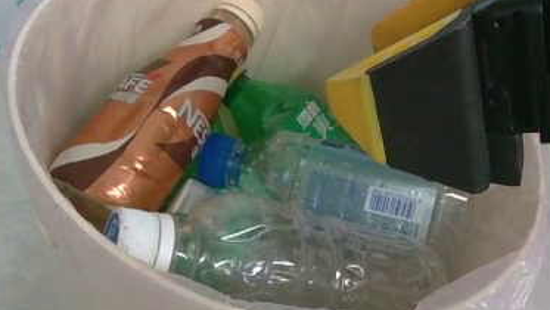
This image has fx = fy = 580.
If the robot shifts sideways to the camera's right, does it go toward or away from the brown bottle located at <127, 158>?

away from

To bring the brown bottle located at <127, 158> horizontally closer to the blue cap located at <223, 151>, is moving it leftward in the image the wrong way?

yes

